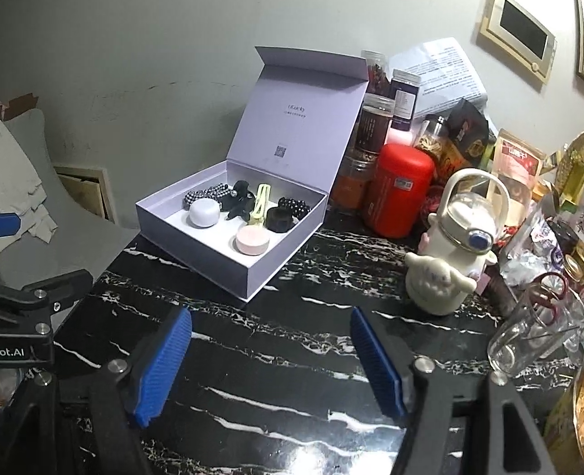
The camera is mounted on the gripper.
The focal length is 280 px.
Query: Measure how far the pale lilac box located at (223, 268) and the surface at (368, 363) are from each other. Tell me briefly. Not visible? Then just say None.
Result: Estimated: 10.3 in.
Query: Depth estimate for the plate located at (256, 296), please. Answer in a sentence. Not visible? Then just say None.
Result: None
